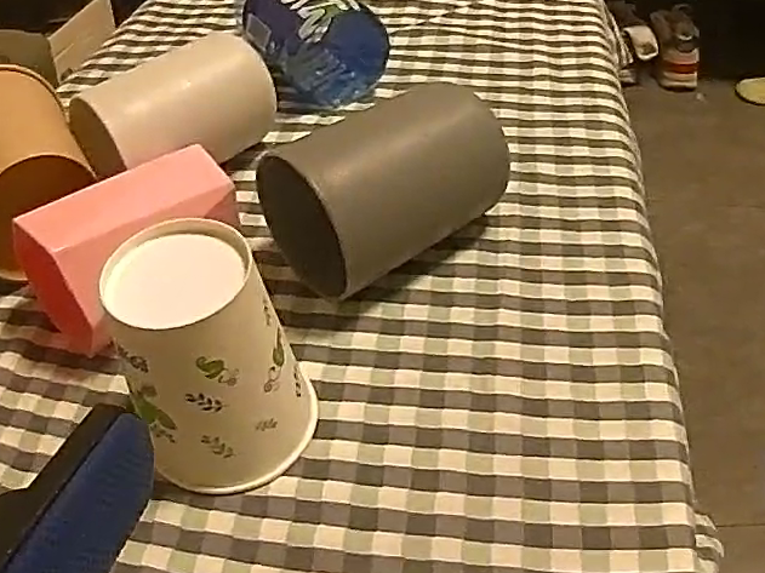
(1) Rotating the picture 90 degrees counterclockwise, which would sit farther left, the blue bottle at (x=315, y=38) or the light grey cup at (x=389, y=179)?
Solution: the blue bottle
(2) Suppose the gripper picks items starting from the bottom of the frame and working up. Which of the blue bottle at (x=315, y=38) or the light grey cup does it pick first?
Solution: the light grey cup
